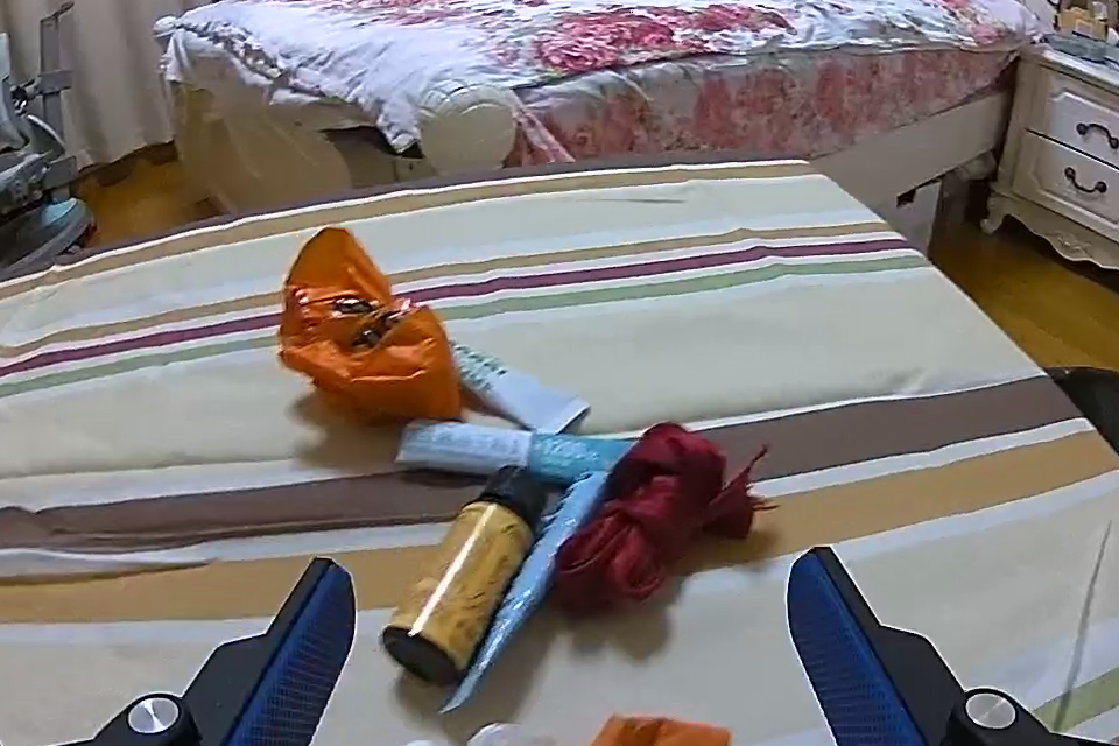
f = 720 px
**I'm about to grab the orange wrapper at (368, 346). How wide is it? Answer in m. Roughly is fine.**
Around 0.04 m

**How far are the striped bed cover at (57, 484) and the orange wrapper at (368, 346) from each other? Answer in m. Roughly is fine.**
Around 0.15 m

